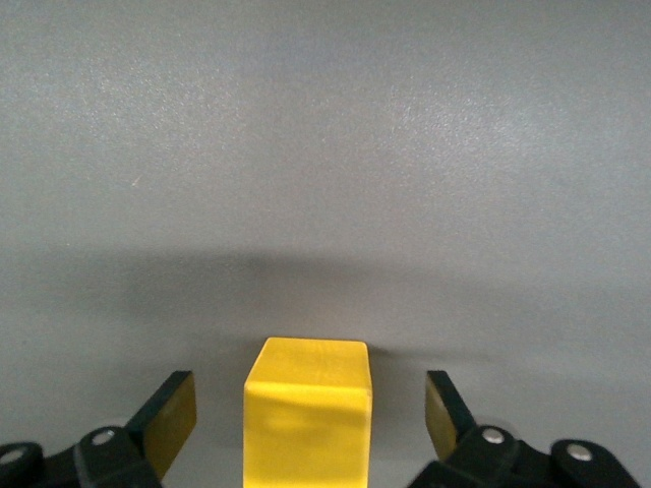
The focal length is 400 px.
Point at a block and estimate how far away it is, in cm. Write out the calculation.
Location: (307, 415)
Edge pixels: (243, 412), (371, 412)
Apparent size = 371 − 243 = 128 px
Real size ≈ 4.6 cm
Distance from the camera = focal length × real size ÷ apparent size = 400 × 4.6 ÷ 128 = 14.4 cm
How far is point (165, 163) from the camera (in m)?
0.187
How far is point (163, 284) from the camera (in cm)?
19.4
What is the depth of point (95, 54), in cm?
18.2
